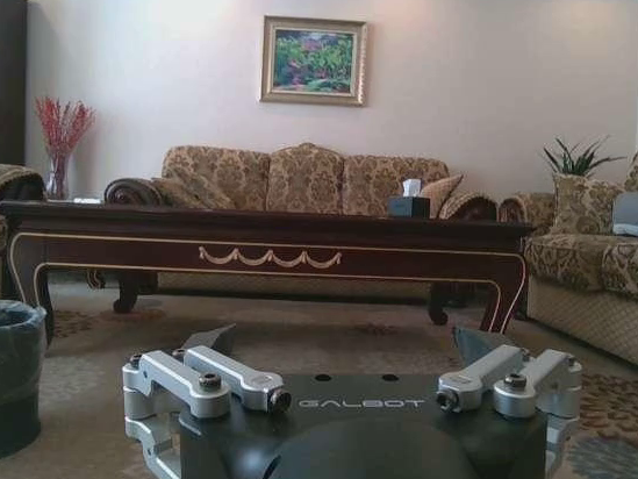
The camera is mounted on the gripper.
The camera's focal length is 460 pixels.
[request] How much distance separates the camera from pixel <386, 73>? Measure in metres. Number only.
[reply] 3.32
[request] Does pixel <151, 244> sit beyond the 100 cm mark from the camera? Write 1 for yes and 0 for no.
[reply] 1
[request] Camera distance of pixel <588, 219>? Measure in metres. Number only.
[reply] 2.02
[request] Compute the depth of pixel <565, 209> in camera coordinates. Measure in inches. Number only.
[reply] 82
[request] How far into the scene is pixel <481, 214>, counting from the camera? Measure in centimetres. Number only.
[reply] 248
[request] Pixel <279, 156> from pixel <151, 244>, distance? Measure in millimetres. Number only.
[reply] 1852
